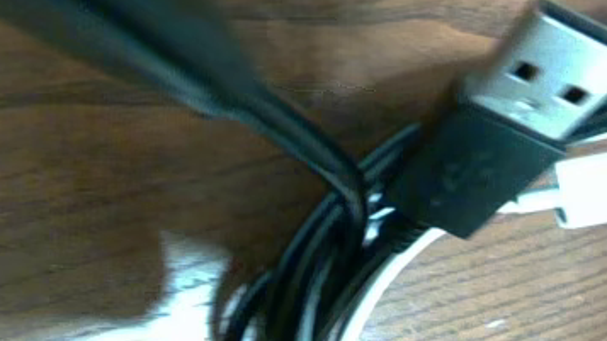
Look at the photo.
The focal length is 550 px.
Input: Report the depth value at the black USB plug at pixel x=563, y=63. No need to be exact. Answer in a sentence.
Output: The z-distance from the camera to the black USB plug at pixel x=563, y=63 is 6 centimeters.
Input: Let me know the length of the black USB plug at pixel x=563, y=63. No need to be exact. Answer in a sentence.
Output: At its longest, the black USB plug at pixel x=563, y=63 measures roughly 3 centimeters.
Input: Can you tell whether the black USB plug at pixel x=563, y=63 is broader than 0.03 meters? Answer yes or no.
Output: No.
